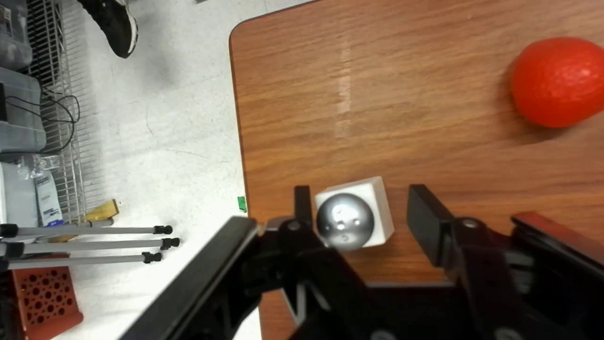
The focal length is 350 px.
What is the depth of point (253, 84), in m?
0.25
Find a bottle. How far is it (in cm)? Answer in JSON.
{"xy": [352, 217], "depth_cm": 15.8}
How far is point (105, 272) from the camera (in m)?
1.15
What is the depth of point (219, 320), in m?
0.09
